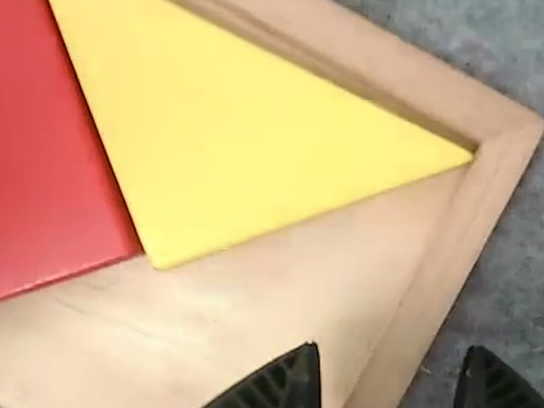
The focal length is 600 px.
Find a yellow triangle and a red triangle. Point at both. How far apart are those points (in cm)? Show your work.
Yellow triangle: pixel (235, 144), depth ~ 14.8 cm
Red triangle: pixel (27, 211), depth ~ 14.9 cm
Gap across the image ~ 5.3 cm
Depth gap = 14.9 - 14.8 = 0.1 cm
Straight-line distance = sqrt(gap across the image**2 + depth gap**2) = sqrt(5.3**2 + 0.1**2) = 5.3 cm
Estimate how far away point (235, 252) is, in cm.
15.4
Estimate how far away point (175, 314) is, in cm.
15.5
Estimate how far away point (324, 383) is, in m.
0.155
